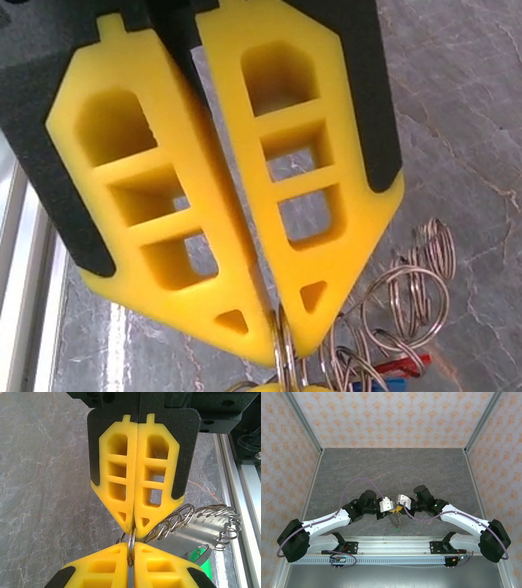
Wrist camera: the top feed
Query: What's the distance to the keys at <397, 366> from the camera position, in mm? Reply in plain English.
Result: The estimated depth of the keys at <397, 366> from the camera is 208 mm.
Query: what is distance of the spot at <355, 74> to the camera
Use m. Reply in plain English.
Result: Looking through the camera, the spot at <355, 74> is about 0.077 m away.
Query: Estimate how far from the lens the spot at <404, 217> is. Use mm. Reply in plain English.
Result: The camera sees the spot at <404, 217> at a depth of 265 mm.
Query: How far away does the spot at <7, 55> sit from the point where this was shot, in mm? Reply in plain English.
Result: The spot at <7, 55> is at a depth of 75 mm.
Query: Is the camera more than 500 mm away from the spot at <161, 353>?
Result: No.
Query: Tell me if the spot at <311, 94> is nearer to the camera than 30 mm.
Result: No.
